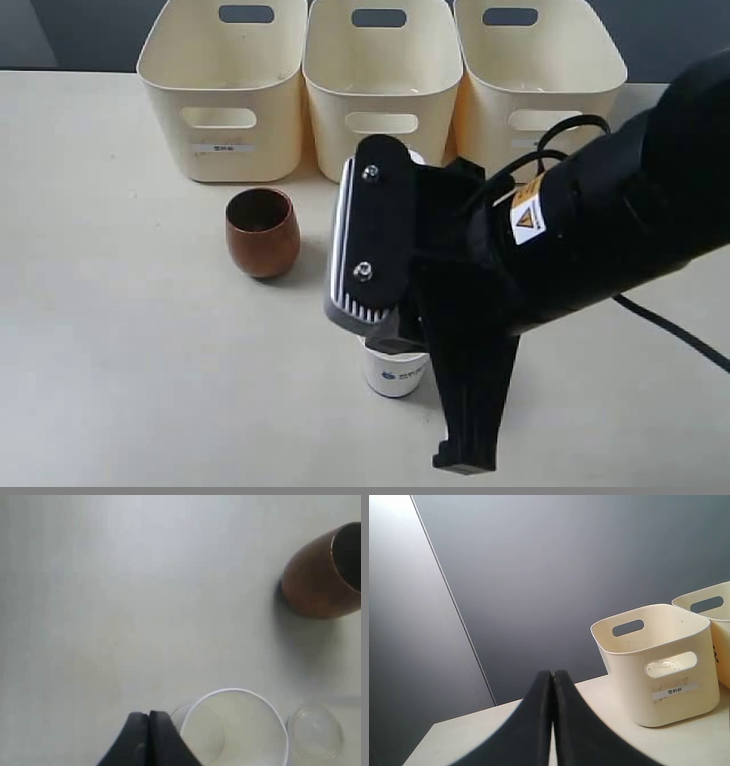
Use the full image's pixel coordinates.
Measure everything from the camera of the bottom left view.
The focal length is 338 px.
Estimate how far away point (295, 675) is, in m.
0.334
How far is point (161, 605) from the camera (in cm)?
32.3
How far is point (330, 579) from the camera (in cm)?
27.9
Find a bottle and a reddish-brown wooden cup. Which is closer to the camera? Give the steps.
Bottle: pixel (315, 732), depth ≈ 32.5 cm
Reddish-brown wooden cup: pixel (327, 571), depth ≈ 27.8 cm
Compare the depths: 27.8 < 32.5
Answer: reddish-brown wooden cup
